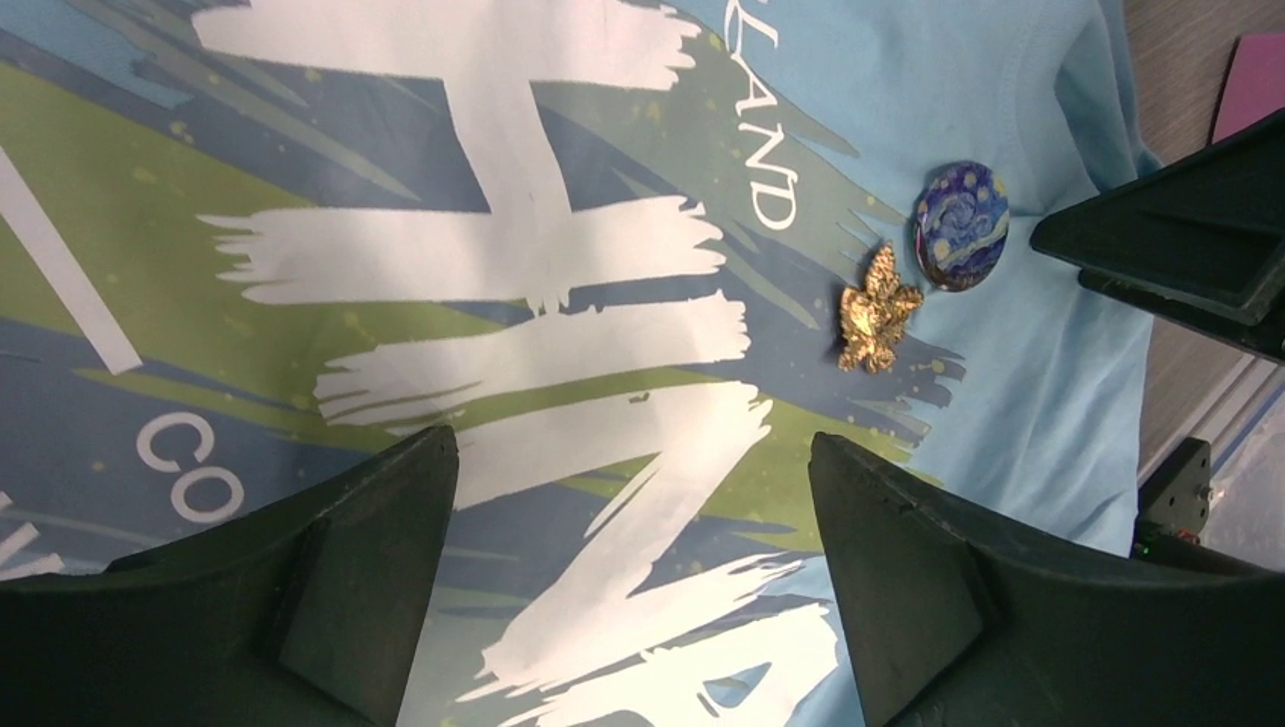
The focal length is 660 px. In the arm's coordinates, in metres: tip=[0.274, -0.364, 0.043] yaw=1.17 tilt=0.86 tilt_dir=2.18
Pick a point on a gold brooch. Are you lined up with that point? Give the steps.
Gold brooch: pixel (876, 311)
Spot straight below the gripper: (579, 422)
Gap right in the image ≈ 0.106 m
Gap up in the image ≈ 0.024 m
Image right, in the arm's axes = (cos(yaw), sin(yaw)) = (cos(1.17), sin(1.17)) = (0.390, 0.921)
Image up, in the arm's axes = (-sin(yaw), cos(yaw)) = (-0.921, 0.390)
Move = gap right × image right + gap up × image up = 0.106 × (0.390, 0.921) + 0.024 × (-0.921, 0.390) = (0.019, 0.107) m
New position = tip + move = (0.274, -0.364) + (0.019, 0.107) = (0.293, -0.257) m
Distance to move = √(0.019² + 0.107²) = 0.109 m
Lined up (within 0.02 m)? 0.109 ≥ 0.02, so no
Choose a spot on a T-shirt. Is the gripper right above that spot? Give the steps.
T-shirt: pixel (987, 91)
Spot straight below the gripper: (579, 422)
Gap right in the image ≈ 0.150 m
Gap up in the image ≈ 0.098 m
Image right, in the arm's axes = (cos(yaw), sin(yaw)) = (cos(1.17), sin(1.17)) = (0.390, 0.921)
Image up, in the arm's axes = (-sin(yaw), cos(yaw)) = (-0.921, 0.390)
Move = gap right × image right + gap up × image up = 0.150 × (0.390, 0.921) + 0.098 × (-0.921, 0.390) = (-0.032, 0.176) m
New position = tip + move = (0.274, -0.364) + (-0.032, 0.176) = (0.242, -0.188) m
Distance to move = √((-0.032)² + 0.176²) = 0.179 m
Lined up (within 0.02 m)? 0.179 ≥ 0.02, so no
